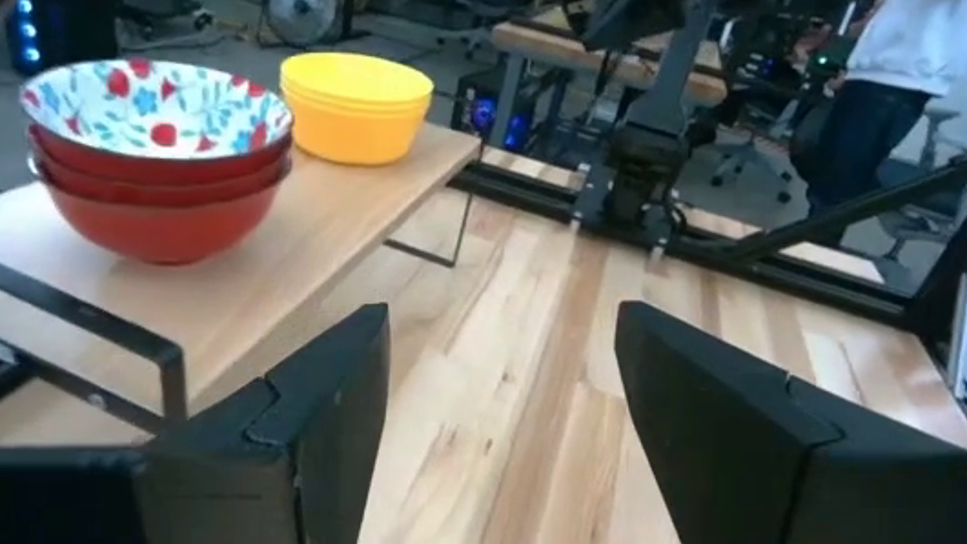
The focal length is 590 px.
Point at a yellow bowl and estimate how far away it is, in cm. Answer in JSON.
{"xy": [356, 79], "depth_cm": 49.1}
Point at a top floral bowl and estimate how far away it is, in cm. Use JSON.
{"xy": [142, 108], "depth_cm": 32.7}
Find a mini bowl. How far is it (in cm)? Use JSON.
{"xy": [162, 235], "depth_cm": 26.6}
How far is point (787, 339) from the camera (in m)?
0.63
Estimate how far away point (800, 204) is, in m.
3.42
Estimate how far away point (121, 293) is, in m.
0.28
